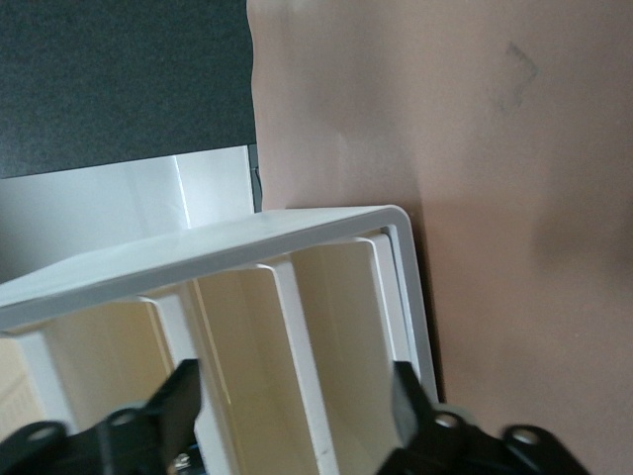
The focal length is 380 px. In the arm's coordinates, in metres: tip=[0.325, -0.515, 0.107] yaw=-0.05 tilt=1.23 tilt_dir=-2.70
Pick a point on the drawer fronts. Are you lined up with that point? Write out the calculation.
Drawer fronts: pixel (297, 327)
Spot straight below the gripper: (501, 314)
Error right in the image ≈ -0.062 m
Error up in the image ≈ -0.028 m
Image right, in the arm's axes = (cos(yaw), sin(yaw)) = (cos(-0.05), sin(-0.05)) = (0.999, -0.050)
Image up, in the arm's axes = (-sin(yaw), cos(yaw)) = (0.050, 0.999)
Move = error right * image right + error up * image up = -0.062 * (0.999, -0.050) + (-0.028) * (0.050, 0.999) = (-0.063, -0.025) m
Target = tip + move = (0.325, -0.515) + (-0.063, -0.025) = (0.262, -0.540) m
Length of the move = sqrt((-0.063)^2 + (-0.025)^2) = 0.068 m
Lined up (within 0.02 m)? 0.068 >= 0.02, so no
